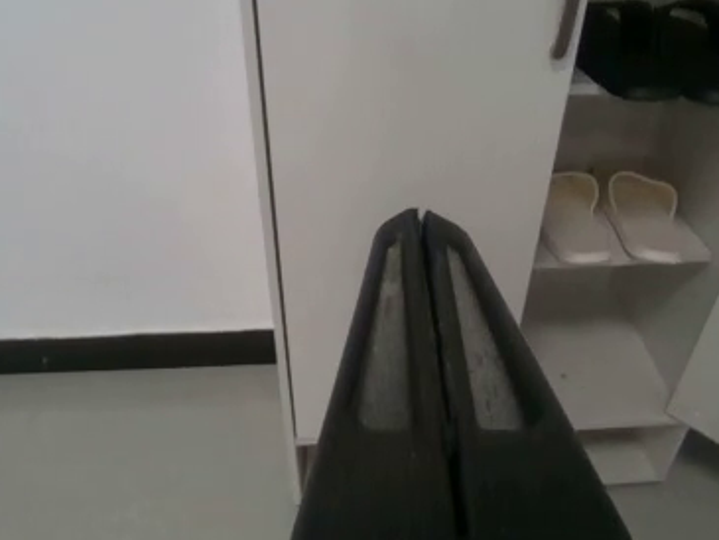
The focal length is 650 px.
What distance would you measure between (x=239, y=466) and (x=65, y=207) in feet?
1.340

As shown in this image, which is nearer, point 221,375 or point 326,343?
point 326,343

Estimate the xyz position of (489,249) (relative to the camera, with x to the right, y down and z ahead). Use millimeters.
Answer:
(116, -19, 578)

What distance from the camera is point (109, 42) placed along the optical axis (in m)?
0.712

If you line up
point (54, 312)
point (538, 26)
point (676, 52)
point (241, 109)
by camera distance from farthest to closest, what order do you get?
point (54, 312) > point (241, 109) > point (676, 52) > point (538, 26)

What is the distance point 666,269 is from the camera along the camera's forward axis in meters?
0.804

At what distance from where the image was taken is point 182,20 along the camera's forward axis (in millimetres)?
703

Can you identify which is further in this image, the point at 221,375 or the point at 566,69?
the point at 221,375

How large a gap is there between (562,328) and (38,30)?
0.746m

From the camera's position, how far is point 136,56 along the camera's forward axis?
2.371 feet

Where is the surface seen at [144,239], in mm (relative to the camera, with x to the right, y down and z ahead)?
(-285, -41, 867)

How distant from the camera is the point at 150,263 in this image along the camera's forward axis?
89.0 centimetres

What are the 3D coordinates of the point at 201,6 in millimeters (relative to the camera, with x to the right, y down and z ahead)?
(-169, -283, 696)

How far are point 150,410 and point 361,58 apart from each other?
67.2 cm

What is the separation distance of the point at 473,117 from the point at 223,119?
1.238 feet

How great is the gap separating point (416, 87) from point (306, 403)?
0.358 meters

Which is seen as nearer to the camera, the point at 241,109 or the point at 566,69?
the point at 566,69

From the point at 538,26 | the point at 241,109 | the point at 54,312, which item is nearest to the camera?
the point at 538,26

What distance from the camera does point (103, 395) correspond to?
0.964 meters

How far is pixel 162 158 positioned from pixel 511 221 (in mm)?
452

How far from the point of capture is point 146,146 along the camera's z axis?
2.588 feet

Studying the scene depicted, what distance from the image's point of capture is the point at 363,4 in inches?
17.24

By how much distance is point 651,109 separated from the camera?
2.676ft
